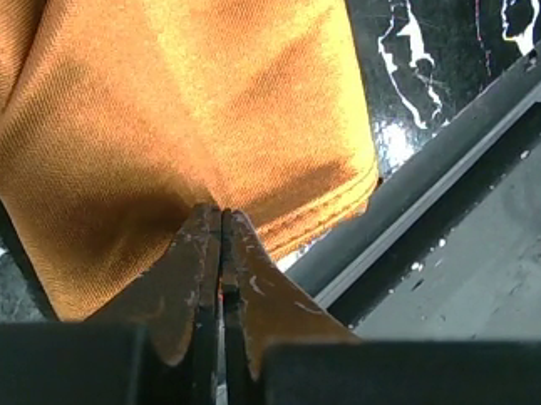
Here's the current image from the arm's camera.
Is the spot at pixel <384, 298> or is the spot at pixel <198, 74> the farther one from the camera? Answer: the spot at pixel <384, 298>
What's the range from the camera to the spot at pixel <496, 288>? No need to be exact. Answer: 291mm
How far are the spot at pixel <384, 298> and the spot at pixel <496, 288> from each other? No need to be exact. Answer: 75mm
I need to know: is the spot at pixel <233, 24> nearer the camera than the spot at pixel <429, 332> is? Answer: yes
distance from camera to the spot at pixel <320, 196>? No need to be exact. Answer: 161mm
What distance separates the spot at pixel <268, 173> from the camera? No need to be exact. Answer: 154mm
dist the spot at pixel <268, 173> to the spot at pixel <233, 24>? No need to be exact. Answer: 36mm
